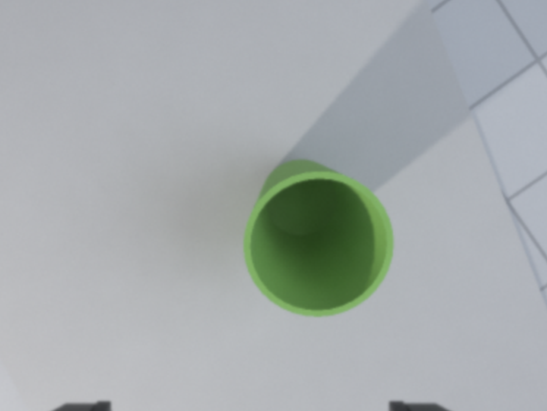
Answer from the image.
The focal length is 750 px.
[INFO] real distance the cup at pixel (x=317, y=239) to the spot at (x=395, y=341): 83 millimetres.
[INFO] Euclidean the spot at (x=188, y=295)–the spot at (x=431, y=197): 150 millimetres.
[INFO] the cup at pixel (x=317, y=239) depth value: 415 millimetres.
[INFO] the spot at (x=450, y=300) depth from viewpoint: 443 millimetres.
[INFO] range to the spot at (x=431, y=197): 430 millimetres.
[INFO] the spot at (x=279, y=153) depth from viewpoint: 421 millimetres.
